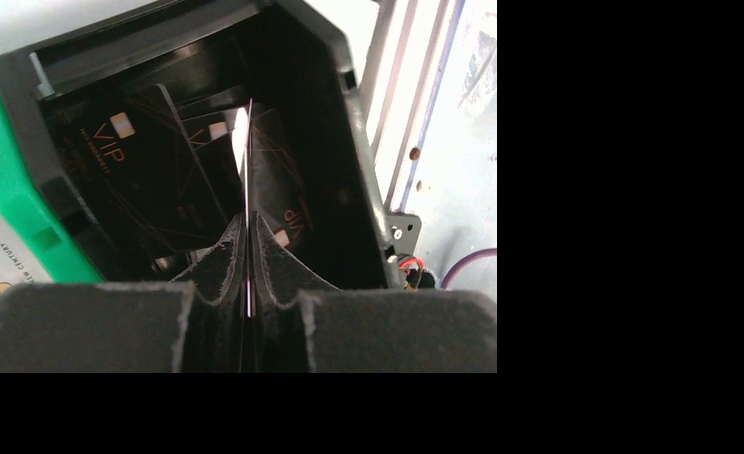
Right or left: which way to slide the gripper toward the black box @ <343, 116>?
right
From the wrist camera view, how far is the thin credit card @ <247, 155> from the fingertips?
41mm
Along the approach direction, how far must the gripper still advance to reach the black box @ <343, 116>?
28mm
